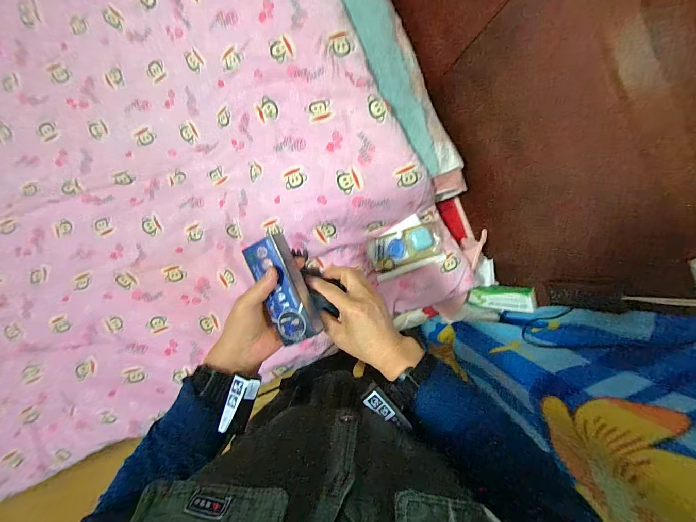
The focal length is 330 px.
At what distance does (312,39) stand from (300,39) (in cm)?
2.3

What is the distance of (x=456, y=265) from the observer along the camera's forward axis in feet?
2.410

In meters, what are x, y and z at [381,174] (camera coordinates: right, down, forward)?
(0.068, -0.173, 0.657)

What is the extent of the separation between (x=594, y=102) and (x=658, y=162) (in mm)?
129

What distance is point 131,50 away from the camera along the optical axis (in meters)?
0.741

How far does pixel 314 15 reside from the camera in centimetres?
61.7

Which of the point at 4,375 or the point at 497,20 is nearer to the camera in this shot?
the point at 497,20

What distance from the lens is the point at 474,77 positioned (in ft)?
2.157

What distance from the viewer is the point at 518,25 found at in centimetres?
55.1

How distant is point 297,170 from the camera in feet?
2.218

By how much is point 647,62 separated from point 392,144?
0.383 meters

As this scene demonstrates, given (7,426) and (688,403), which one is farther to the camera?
(7,426)

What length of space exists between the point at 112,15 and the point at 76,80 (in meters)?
0.164

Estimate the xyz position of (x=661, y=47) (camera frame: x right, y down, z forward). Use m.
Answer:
(0.416, -0.284, 0.436)

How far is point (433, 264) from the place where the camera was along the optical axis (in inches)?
28.70

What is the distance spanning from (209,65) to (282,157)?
0.832 ft

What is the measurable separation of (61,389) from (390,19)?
1.039m

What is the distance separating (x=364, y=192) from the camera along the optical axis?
0.668 m

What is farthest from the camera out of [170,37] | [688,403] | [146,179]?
[146,179]

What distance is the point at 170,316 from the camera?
77.8cm

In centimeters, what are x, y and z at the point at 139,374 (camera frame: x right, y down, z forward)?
(-49.4, 26.9, 77.9)

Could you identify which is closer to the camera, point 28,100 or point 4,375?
point 4,375

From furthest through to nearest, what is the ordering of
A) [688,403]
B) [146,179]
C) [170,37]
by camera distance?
[146,179] > [170,37] > [688,403]
